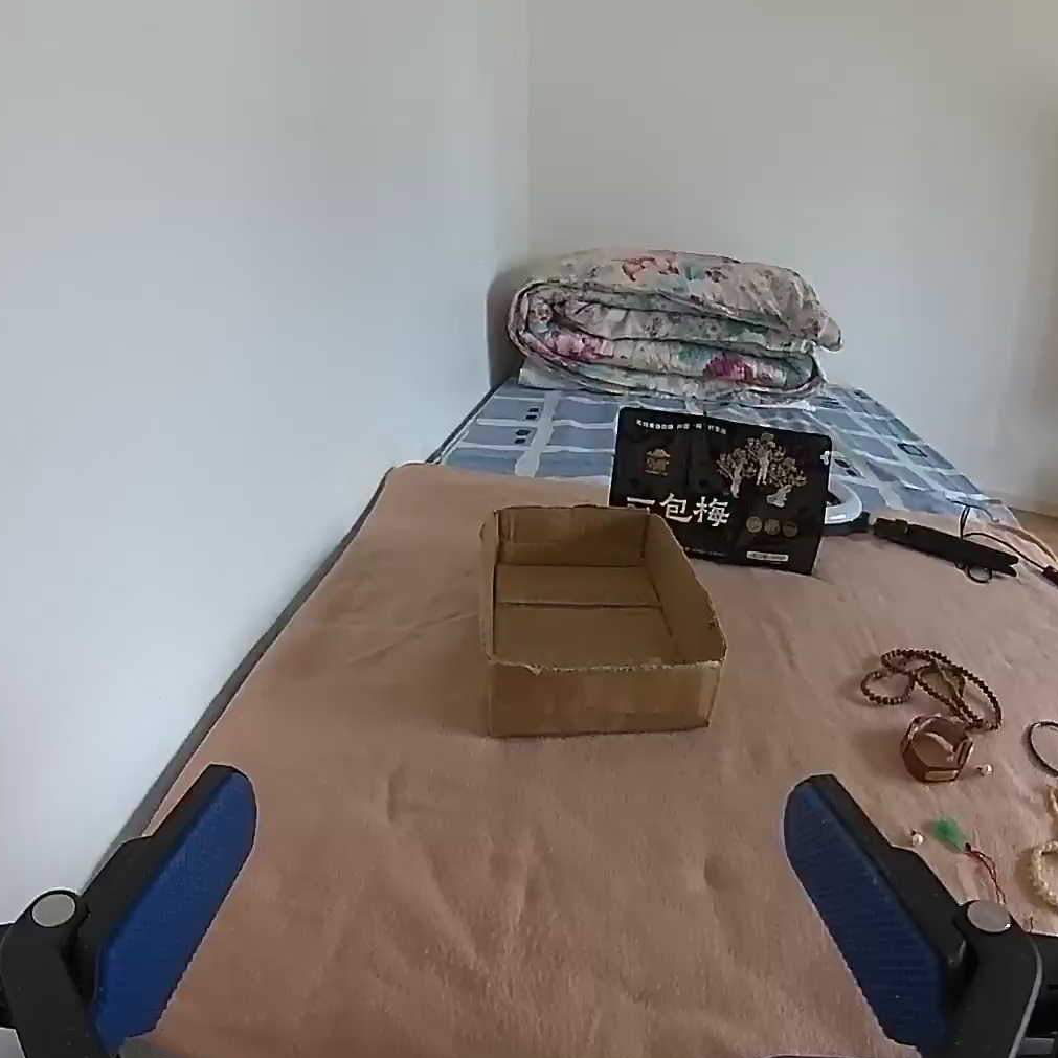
Q1. Can I get the width of the black snack bag at <740, 491>?
1: 0.282m
2: 0.077m
3: 0.041m
4: 0.148m
A1. 4: 0.148m

Q2. Report the depth value at the black snack bag at <740, 491>.
1: 0.386m
2: 1.096m
3: 0.650m
A2. 3: 0.650m

